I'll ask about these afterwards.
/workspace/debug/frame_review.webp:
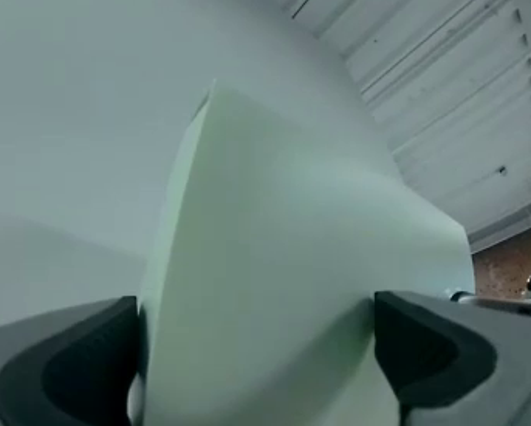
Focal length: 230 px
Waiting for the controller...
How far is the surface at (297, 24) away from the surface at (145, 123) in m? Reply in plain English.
A straight line from the surface at (297, 24) to the surface at (145, 123) would be 1.300 meters long.
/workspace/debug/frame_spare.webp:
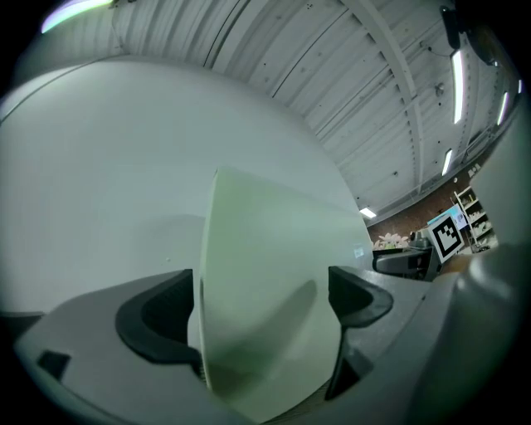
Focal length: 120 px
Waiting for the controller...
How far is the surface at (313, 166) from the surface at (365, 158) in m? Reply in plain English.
From the surface at (313, 166) to the surface at (365, 158) it is 2.211 meters.
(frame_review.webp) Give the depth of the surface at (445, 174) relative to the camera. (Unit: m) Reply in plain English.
Along the camera's viewing axis, the surface at (445, 174) is 2.434 meters out.
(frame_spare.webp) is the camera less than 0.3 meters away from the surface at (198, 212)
yes
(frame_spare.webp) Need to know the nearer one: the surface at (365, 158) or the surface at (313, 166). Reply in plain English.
Of the surface at (365, 158) and the surface at (313, 166), the shallower in depth is the surface at (313, 166).
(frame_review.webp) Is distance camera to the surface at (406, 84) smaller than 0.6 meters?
no
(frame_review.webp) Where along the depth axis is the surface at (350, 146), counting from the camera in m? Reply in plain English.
Looking through the camera, the surface at (350, 146) is about 0.623 meters away.
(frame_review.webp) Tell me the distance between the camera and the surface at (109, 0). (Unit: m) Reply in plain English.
The distance from the camera to the surface at (109, 0) is 0.290 meters.
